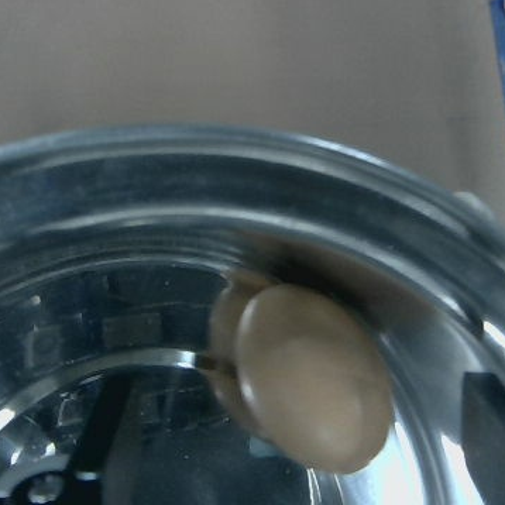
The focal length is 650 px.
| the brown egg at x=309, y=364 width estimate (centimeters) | 5 |
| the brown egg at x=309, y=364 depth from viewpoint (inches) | 7 |
